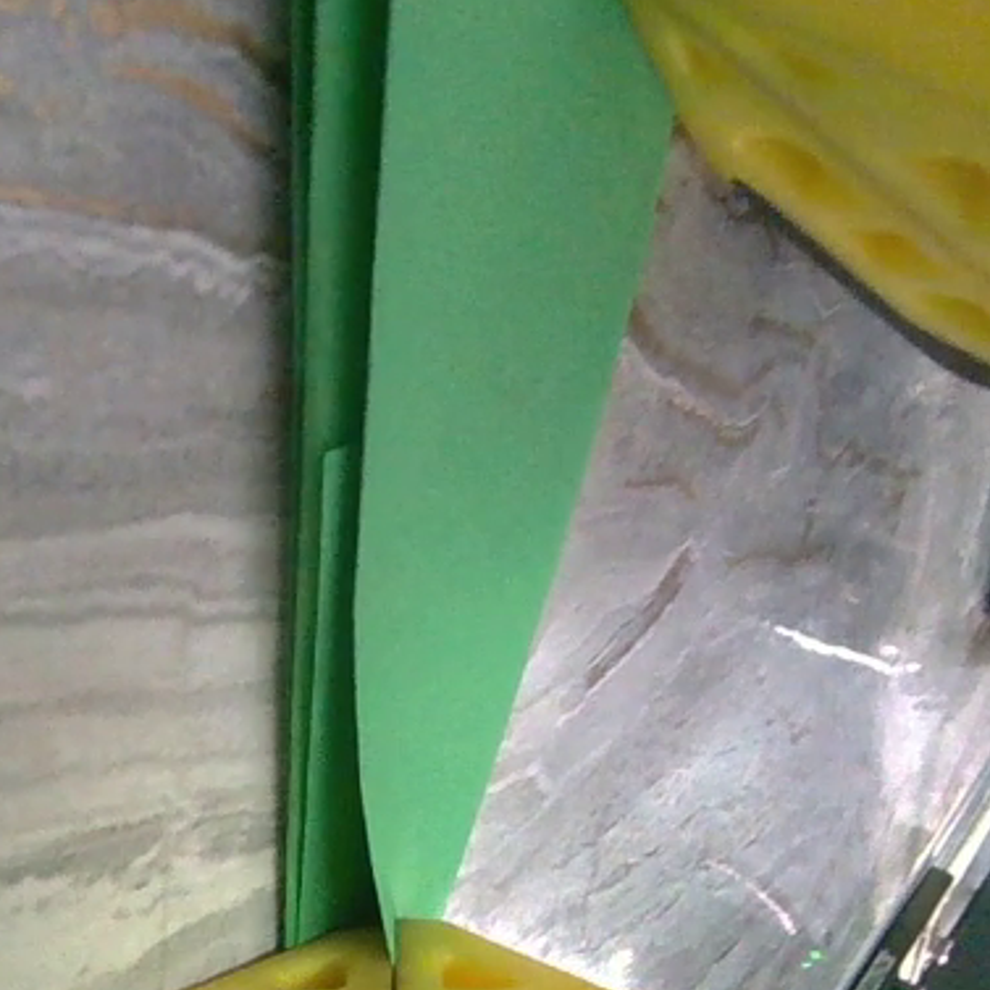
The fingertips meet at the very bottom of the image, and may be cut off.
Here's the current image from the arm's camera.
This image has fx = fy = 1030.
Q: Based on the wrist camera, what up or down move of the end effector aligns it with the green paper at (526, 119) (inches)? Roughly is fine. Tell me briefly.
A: Should be 3 in up.
